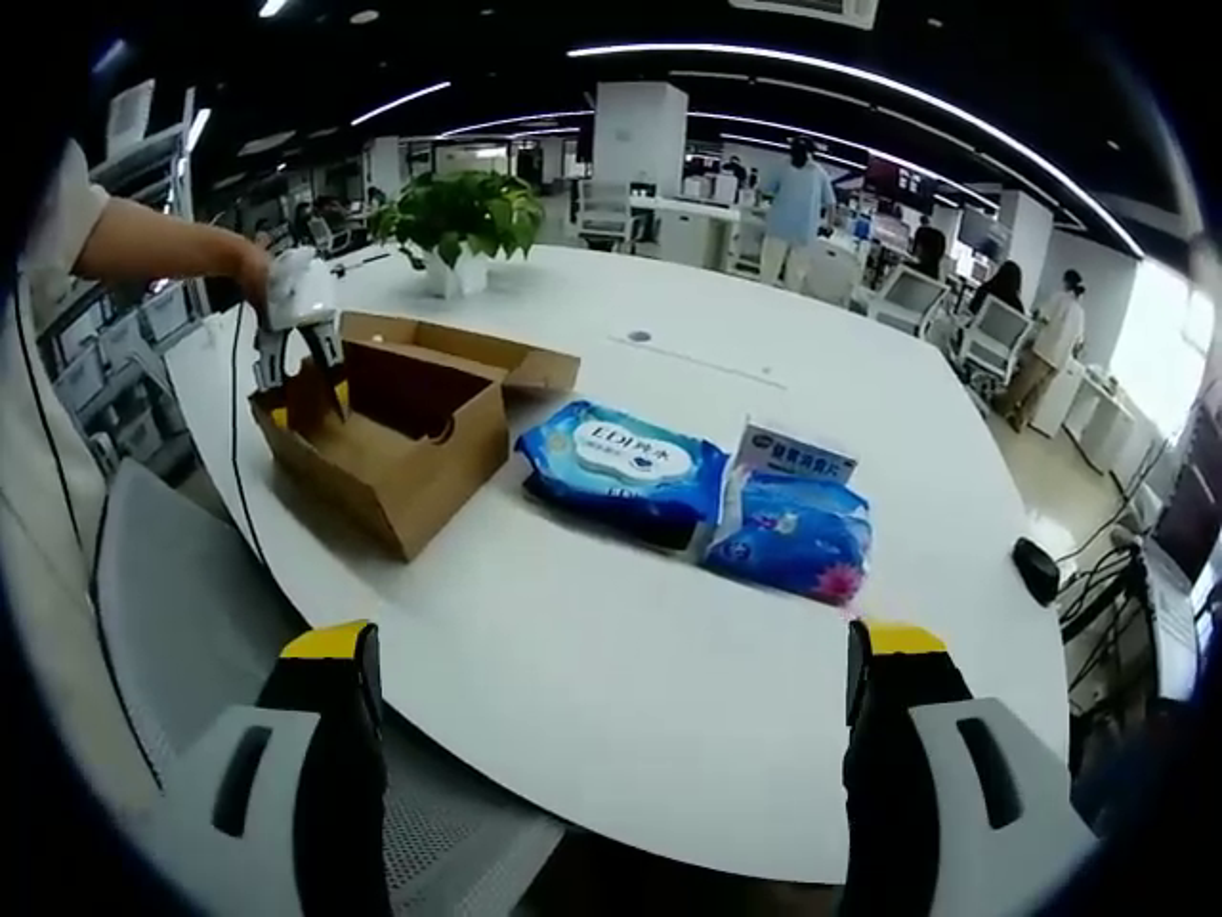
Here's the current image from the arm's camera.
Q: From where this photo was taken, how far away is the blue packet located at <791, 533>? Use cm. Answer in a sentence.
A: The blue packet located at <791, 533> has a depth from the camera of 27.6 cm.
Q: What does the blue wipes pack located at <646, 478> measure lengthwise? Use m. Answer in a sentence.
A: The real-world length of the blue wipes pack located at <646, 478> comes to approximately 0.177 m.
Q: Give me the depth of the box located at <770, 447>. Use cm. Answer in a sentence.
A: Relative to the camera, the box located at <770, 447> sits at a depth of 36.0 cm.
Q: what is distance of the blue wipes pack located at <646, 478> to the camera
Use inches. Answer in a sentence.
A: Measured from the camera, the blue wipes pack located at <646, 478> is 12.8 in away.
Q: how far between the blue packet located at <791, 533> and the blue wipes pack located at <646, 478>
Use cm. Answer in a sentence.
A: The blue packet located at <791, 533> and the blue wipes pack located at <646, 478> are 12.3 cm apart.
